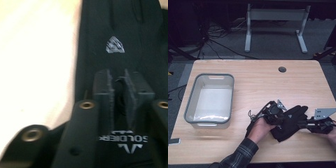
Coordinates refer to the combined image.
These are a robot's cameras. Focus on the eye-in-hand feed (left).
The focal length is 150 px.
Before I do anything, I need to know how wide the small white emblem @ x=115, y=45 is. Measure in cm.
1.7cm
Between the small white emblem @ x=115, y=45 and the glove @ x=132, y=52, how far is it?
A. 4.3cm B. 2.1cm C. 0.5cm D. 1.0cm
B. 2.1cm
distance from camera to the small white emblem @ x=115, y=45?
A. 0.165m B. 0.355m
A. 0.165m
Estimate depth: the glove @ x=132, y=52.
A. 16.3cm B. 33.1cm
A. 16.3cm
